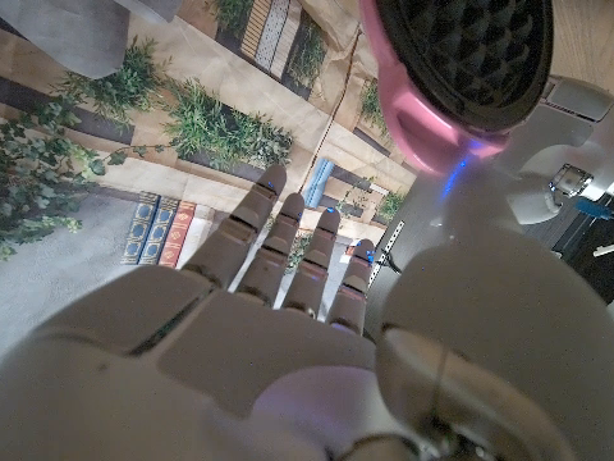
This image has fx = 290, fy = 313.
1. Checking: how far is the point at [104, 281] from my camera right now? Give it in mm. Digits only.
550
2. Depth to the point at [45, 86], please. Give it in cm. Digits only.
39.3
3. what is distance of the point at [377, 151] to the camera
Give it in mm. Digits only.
784
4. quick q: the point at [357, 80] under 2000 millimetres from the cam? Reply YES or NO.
YES
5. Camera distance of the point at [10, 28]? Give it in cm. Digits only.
36.8
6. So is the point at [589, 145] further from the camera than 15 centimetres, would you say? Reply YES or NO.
YES
